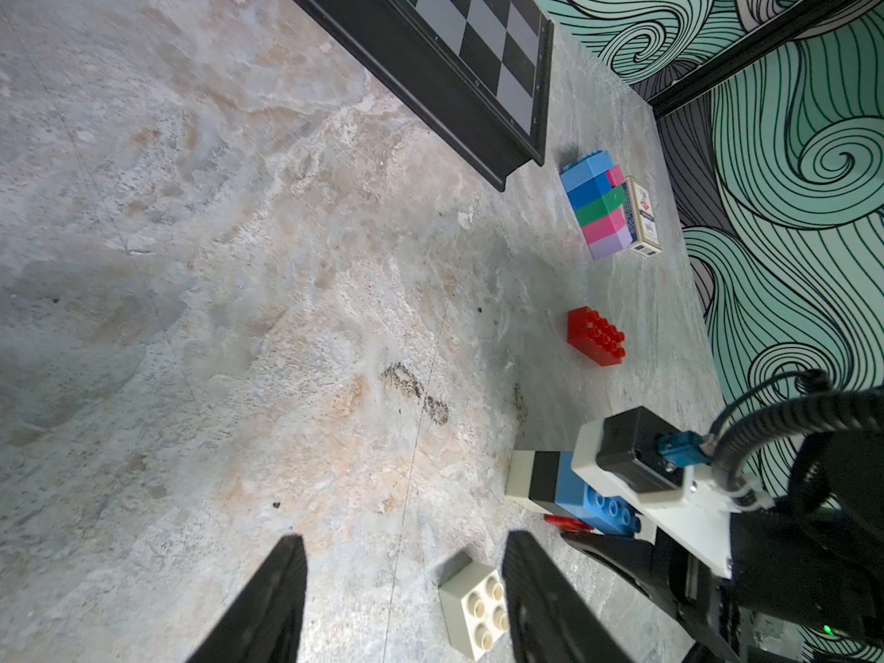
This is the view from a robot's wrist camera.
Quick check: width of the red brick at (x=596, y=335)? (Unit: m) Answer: The red brick at (x=596, y=335) is roughly 0.038 meters across.
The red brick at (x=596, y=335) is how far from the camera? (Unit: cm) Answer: In camera coordinates, the red brick at (x=596, y=335) has a depth of 34.6 centimeters.
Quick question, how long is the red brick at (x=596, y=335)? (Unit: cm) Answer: The true length of the red brick at (x=596, y=335), not its pixel size, is 7.1 centimeters.
